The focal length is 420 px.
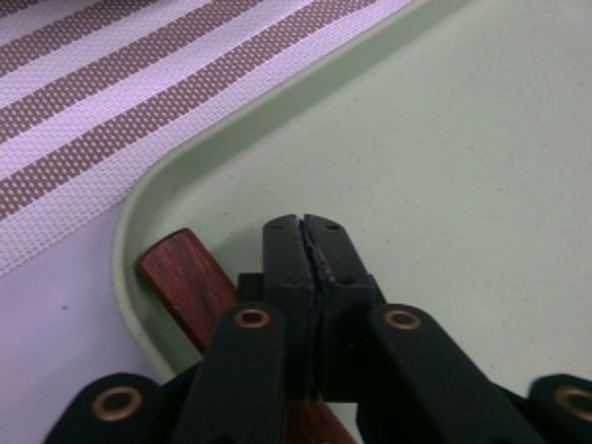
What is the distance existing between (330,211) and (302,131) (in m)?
0.028

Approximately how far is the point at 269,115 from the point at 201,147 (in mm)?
24

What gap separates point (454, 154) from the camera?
0.139m

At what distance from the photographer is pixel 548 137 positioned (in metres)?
0.147

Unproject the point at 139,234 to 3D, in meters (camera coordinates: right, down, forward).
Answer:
(-0.042, 0.003, 0.110)

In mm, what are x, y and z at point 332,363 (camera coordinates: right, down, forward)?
(6, 26, 77)

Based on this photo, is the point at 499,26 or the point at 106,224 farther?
the point at 499,26

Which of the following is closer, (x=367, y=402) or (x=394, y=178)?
(x=367, y=402)

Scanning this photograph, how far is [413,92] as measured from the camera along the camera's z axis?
0.146 metres

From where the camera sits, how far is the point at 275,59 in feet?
0.476

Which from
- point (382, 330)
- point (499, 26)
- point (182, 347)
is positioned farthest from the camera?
point (499, 26)

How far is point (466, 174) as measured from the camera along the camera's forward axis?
0.137 meters

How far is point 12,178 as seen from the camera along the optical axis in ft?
0.386

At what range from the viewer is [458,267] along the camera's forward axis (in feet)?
0.413

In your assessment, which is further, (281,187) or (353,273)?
(281,187)

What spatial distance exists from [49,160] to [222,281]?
66 millimetres

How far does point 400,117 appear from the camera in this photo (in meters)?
0.142

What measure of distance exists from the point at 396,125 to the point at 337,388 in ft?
0.299

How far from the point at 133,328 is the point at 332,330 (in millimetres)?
52

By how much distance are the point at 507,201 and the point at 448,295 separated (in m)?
0.038

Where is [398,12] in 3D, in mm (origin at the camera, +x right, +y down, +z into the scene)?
(35, -72, 147)

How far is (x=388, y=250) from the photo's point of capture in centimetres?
12.5

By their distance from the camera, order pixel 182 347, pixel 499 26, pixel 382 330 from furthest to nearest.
pixel 499 26 → pixel 182 347 → pixel 382 330
